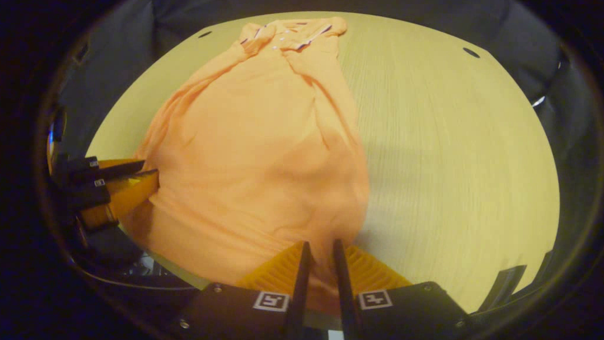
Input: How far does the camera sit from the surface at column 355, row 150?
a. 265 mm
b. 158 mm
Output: b
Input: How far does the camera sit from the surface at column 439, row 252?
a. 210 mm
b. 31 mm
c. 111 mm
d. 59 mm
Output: c
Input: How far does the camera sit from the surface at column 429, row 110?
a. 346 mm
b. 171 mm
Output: b
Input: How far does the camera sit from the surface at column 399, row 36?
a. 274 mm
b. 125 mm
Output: a
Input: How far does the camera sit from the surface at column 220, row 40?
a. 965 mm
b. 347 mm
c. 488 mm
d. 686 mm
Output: b
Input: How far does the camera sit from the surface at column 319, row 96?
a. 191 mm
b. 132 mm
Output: a
